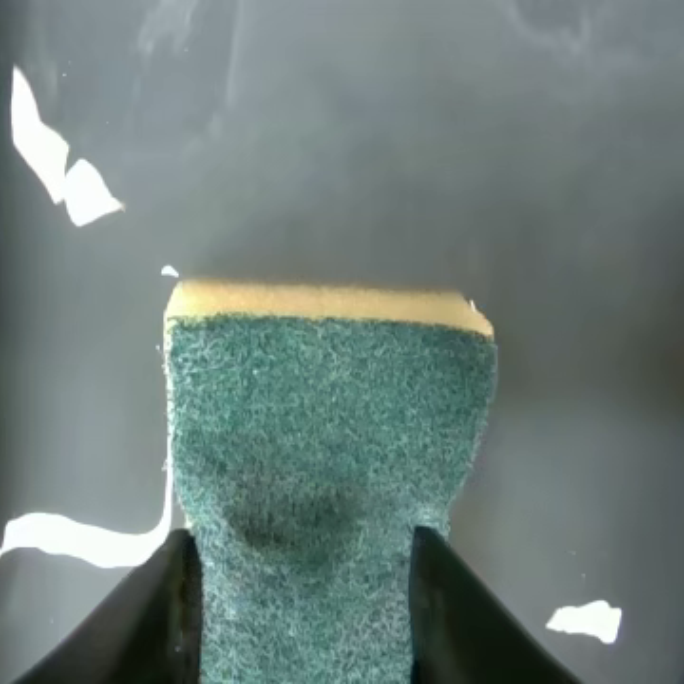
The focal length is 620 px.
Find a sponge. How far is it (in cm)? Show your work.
Pixel: (331, 379)
Edges: (177, 482), (460, 482)
Apparent size = 460 - 177 = 283 px
Actual size ≈ 4.8 cm
Depth = focal length × actual size / apparent size = 620 × 4.8 / 283 = 10.5 cm
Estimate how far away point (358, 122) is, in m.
0.12
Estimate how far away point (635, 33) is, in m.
0.11
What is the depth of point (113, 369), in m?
0.13
